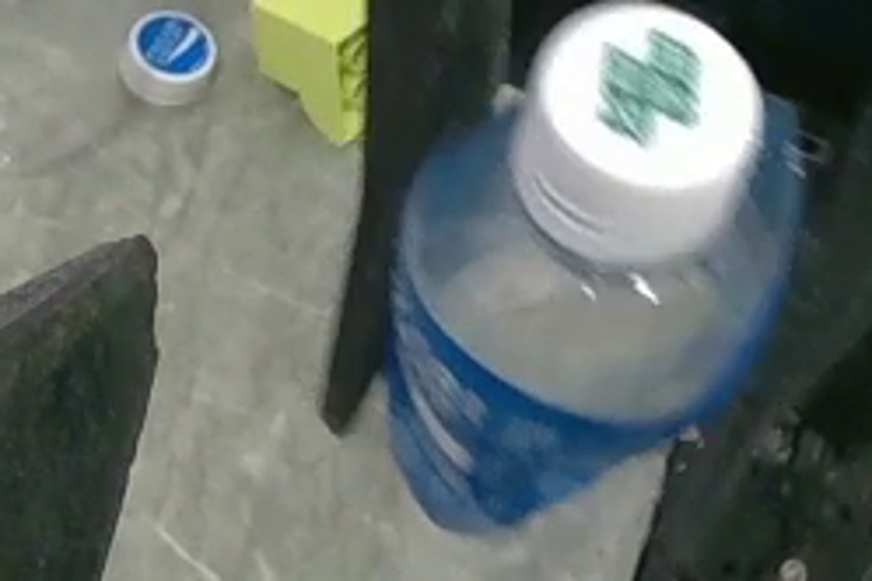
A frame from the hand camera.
Would you say the white cap at pixel 646,110 is narrower than 0.7 in? Return a boolean.
Answer:
False
Against the yellow-green block at pixel 309,22, is the white cap at pixel 646,110 down or up in the picture?
Answer:
Down.
From the camera's view, compared with the yellow-green block at pixel 309,22, is the white cap at pixel 646,110 right or left?
Answer:
Right.
Can you tell whether the white cap at pixel 646,110 is farther from the camera or closer to it than the yellow-green block at pixel 309,22?
Answer:
Closer.
